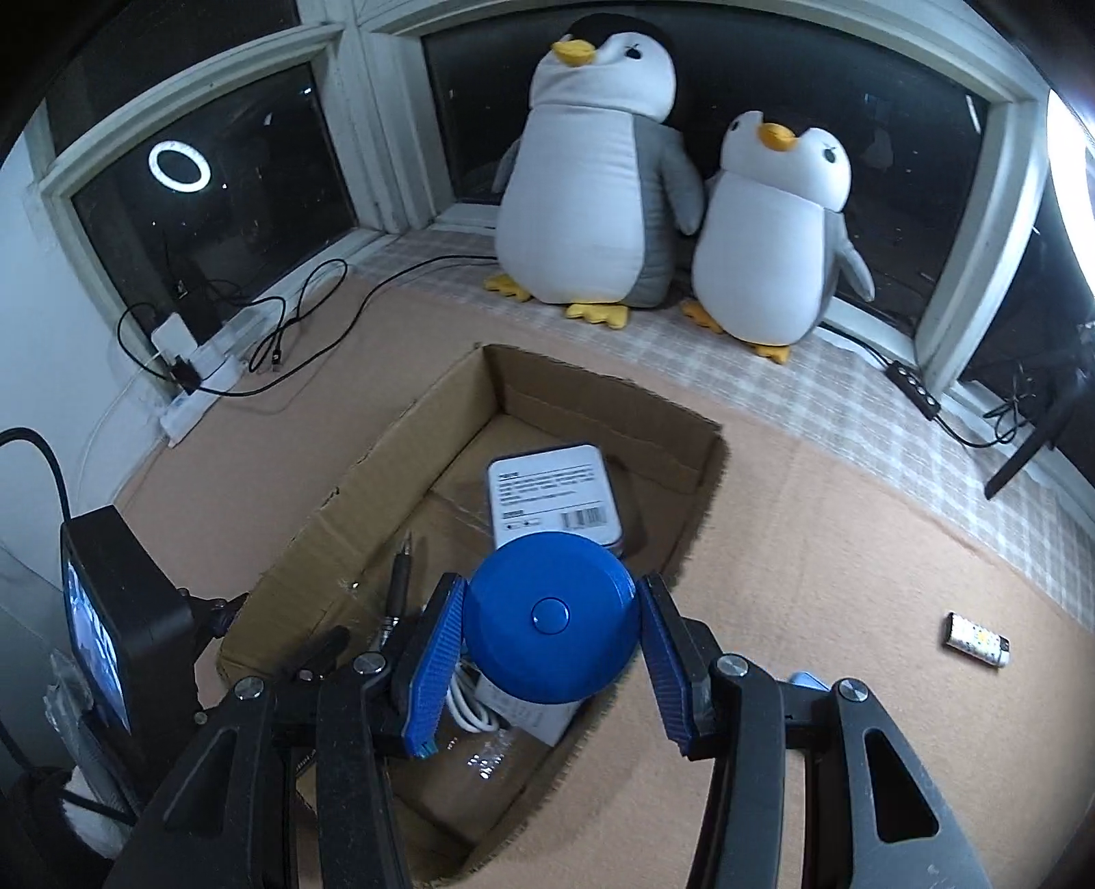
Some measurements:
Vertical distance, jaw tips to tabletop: 101 mm
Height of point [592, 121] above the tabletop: 176 mm
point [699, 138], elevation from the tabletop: 157 mm
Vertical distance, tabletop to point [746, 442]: 0 mm
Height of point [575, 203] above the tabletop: 106 mm
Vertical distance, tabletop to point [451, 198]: 34 mm
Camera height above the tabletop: 229 mm
